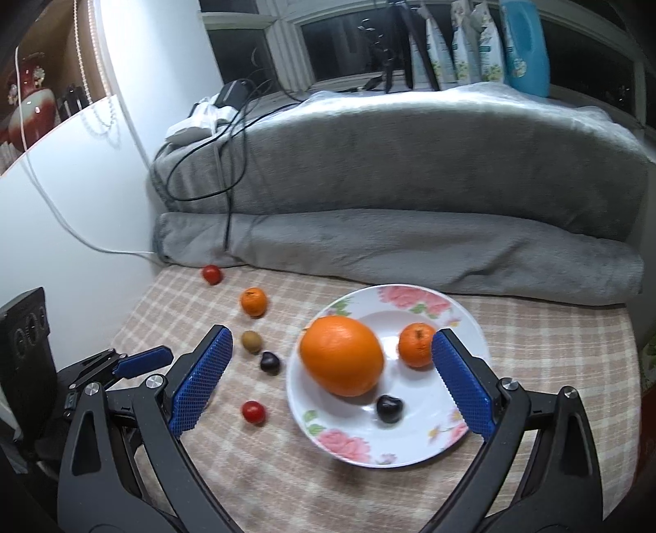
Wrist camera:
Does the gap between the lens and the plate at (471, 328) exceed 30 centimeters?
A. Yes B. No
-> B
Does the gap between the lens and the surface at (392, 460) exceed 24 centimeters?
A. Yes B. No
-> B
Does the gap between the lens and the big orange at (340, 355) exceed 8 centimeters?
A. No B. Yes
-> B
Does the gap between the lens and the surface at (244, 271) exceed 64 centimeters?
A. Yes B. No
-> B
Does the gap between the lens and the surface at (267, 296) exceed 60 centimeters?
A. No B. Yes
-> A
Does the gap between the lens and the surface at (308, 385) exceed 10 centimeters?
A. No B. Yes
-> B
